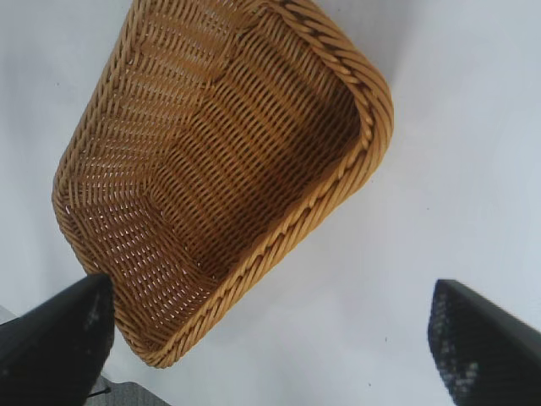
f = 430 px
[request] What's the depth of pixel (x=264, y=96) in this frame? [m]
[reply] The depth is 0.336 meters.
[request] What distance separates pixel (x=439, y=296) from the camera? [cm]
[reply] Its depth is about 11.6 centimeters.
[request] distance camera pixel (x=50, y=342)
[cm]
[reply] I'd estimate 8.9 centimeters.
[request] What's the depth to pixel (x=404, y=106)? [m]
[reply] Estimated at 0.286 meters.
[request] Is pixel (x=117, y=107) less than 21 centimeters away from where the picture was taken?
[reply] no
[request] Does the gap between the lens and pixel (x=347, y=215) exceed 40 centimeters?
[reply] no
